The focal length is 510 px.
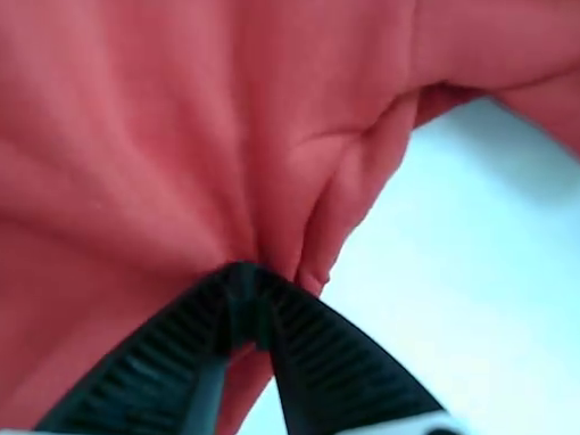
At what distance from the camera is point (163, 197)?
0.396 feet

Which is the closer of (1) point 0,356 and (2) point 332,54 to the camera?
(2) point 332,54

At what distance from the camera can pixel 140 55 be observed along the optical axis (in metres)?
0.11

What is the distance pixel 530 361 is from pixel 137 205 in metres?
0.11

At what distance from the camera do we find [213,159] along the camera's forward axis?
0.391 feet

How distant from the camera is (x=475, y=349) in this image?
141 mm

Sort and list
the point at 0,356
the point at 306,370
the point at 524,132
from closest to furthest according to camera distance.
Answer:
the point at 306,370 < the point at 524,132 < the point at 0,356

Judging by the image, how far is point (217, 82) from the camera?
112 mm

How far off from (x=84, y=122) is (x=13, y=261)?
0.04m

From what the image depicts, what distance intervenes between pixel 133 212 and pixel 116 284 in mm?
24

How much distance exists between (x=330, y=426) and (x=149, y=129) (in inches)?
2.88

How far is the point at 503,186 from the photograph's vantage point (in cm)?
12.0

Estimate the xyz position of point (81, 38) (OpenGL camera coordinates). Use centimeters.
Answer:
(-4.2, 3.6, -10.4)

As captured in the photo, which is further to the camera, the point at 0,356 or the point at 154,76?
the point at 0,356

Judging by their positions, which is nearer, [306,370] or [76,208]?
[306,370]

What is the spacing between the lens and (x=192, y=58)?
0.11 metres

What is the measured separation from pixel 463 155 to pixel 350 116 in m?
0.03

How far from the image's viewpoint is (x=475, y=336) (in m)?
0.14

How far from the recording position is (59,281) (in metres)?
0.13

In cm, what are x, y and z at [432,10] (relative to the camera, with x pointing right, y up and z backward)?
(3.0, 4.3, -10.8)

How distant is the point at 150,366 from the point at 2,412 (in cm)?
8.2

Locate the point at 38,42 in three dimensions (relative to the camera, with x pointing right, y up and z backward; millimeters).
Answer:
(-50, 35, -102)

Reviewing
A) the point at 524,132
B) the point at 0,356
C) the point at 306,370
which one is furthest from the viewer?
the point at 0,356
